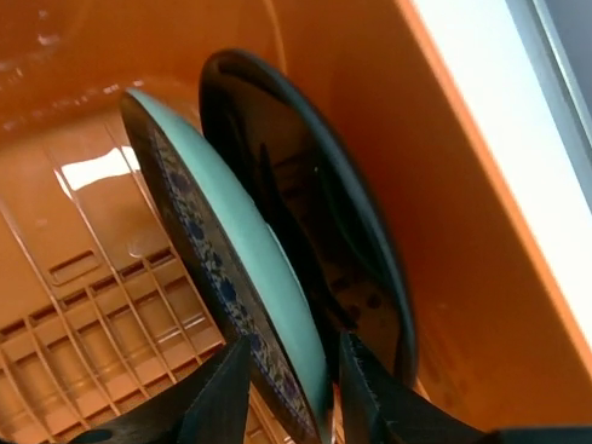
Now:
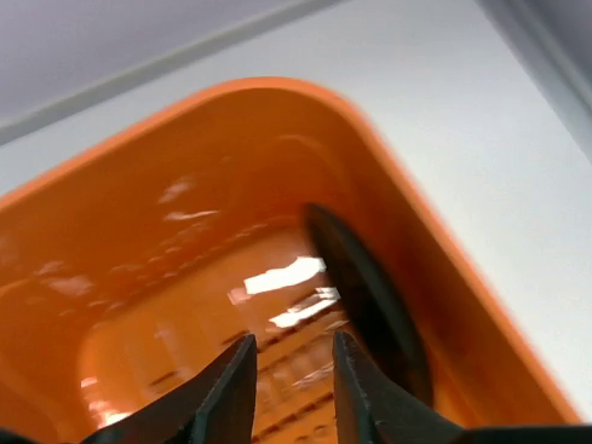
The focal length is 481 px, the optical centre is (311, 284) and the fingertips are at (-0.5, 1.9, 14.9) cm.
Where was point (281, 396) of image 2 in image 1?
[149, 346]
